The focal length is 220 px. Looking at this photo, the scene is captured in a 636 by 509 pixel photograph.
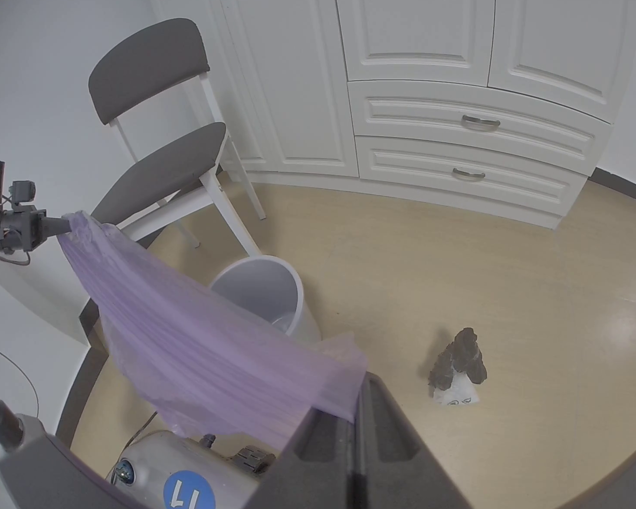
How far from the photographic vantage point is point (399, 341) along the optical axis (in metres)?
0.515

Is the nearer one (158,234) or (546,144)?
(546,144)

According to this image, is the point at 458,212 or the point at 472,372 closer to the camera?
the point at 472,372

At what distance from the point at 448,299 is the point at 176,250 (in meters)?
1.126

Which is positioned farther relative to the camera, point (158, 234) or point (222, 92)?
point (158, 234)

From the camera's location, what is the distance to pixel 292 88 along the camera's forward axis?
0.670 m

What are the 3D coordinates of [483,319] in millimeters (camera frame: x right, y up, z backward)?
(430, -172, -481)

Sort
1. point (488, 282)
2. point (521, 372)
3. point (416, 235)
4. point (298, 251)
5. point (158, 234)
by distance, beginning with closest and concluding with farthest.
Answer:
point (521, 372) → point (488, 282) → point (416, 235) → point (298, 251) → point (158, 234)

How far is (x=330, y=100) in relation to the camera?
2.138 ft

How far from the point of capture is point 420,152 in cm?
64.8

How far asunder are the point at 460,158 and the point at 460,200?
0.177 m

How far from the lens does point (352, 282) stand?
660mm

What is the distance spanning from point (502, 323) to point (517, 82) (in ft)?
2.107

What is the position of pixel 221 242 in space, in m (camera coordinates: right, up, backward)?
(-0.408, 0.050, -0.931)

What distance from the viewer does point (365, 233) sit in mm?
770

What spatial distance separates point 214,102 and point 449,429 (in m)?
1.064

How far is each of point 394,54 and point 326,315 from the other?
0.742 metres

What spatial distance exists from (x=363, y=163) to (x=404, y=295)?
0.504m

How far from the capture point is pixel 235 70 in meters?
0.689

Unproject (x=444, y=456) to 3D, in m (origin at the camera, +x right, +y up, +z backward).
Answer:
(0.249, -0.430, -0.323)

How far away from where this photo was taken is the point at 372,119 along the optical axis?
0.638 m

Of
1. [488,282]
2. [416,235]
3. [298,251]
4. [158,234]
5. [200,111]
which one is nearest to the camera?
[488,282]

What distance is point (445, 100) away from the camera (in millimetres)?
483
